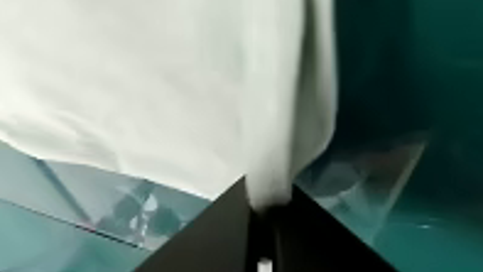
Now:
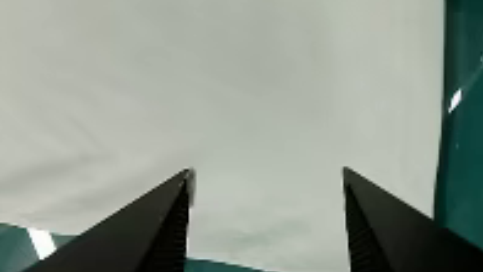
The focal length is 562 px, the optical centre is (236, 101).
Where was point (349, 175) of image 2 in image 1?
on the gripper
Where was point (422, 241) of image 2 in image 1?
on the gripper
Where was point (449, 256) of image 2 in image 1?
on the gripper
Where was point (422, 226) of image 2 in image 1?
on the gripper
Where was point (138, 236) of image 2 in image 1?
on the gripper
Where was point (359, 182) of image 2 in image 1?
on the gripper
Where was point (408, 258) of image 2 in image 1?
on the gripper
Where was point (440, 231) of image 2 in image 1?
on the gripper
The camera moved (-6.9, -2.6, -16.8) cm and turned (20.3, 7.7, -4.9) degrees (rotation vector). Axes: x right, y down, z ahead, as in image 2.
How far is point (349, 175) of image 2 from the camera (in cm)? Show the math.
Match in image 1: it moves with the camera, so can't triangulate
Depth ≈ 15.8 cm
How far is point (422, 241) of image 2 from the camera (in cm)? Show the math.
Match in image 1: it moves with the camera, so can't triangulate
Depth ≈ 11.4 cm
